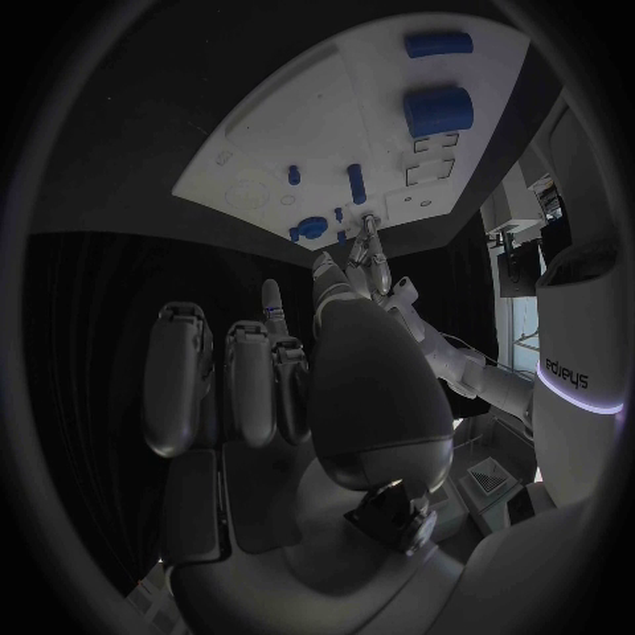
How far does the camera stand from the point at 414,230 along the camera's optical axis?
0.45 meters

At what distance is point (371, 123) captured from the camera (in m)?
0.14

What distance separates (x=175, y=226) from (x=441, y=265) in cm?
150.5

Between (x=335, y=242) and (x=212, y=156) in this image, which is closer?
(x=212, y=156)

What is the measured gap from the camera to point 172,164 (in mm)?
132

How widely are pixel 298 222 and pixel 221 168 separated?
18.8 cm

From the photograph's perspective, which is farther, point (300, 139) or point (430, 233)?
point (430, 233)

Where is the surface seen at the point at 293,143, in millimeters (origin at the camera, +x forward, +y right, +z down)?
(139, -19, -132)

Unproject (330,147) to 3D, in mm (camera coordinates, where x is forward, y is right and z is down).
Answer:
(150, 17, -138)

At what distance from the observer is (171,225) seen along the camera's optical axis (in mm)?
229

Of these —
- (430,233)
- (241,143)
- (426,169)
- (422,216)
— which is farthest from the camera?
(430,233)

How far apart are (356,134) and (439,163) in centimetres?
12.2

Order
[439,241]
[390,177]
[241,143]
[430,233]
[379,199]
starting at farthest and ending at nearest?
[439,241] > [430,233] > [379,199] > [390,177] > [241,143]

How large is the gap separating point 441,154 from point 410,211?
17.5cm

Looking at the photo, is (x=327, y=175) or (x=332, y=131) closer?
(x=332, y=131)

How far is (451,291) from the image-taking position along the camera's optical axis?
1.12m

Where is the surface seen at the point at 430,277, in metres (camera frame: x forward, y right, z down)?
(1.133, 0.866, -0.231)

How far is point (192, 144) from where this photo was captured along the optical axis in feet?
0.40

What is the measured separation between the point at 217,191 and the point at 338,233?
0.938ft

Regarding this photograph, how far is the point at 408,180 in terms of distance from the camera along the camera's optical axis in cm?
19.4

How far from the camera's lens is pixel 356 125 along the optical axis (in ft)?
0.41

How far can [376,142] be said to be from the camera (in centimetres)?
15.9

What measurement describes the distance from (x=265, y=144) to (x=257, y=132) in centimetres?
1.6
